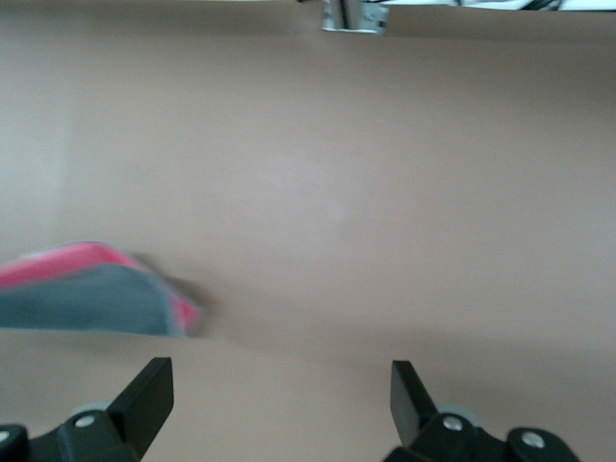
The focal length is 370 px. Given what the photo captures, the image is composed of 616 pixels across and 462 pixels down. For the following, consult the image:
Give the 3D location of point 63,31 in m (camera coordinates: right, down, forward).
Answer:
(-0.403, -0.328, 0.602)

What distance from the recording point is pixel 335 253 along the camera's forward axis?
502 millimetres

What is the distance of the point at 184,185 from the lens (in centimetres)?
54.8

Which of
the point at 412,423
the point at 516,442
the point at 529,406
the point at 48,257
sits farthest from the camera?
the point at 48,257

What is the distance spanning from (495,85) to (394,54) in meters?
0.14

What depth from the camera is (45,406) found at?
573 millimetres

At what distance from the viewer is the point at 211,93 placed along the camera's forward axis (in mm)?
547

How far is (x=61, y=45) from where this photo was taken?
1.972 ft

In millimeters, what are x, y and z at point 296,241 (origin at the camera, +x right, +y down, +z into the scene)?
(-19, 12, 512)

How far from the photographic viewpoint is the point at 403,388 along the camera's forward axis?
128 millimetres

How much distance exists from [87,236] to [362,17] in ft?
1.70

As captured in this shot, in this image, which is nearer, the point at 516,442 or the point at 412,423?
the point at 516,442

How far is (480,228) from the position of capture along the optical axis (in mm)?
469

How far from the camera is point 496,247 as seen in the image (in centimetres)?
46.4

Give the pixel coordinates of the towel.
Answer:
(97, 299)

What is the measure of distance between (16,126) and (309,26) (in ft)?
1.66

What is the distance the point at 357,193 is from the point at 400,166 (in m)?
0.07

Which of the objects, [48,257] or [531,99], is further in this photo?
[48,257]
